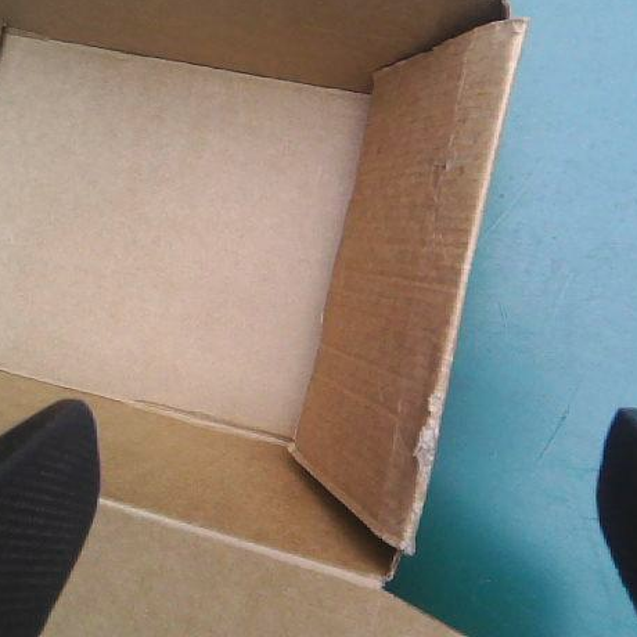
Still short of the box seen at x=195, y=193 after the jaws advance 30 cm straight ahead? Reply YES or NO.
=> NO.
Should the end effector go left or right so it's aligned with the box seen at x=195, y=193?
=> Left.
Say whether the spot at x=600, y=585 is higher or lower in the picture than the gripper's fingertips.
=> Lower.
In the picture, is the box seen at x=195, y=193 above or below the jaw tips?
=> Above.
